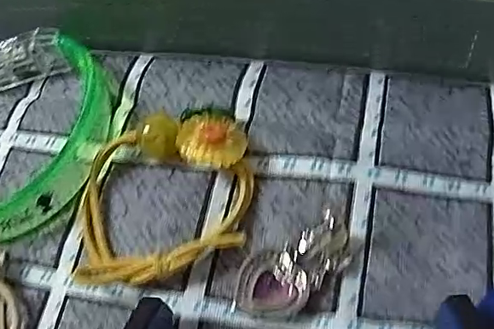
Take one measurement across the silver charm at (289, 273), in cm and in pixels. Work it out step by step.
Physical span ≈ 3.4 cm
Edge pixels: (236, 307), (349, 237)
Span in the image = √((349 − 236)² + (307 − 237)²) = 133 px
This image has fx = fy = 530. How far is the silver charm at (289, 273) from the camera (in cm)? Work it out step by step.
Depth = focal length × physical span / span in the image = 530 × 3.4 / 133 = 13.5 cm
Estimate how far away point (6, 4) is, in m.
0.15
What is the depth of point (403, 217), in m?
0.14
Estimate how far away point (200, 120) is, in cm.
14.5
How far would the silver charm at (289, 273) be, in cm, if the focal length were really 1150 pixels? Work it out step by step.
Depth = focal length × physical span / span in the image = 1150 × 3.4 / 133 = 29.4 cm
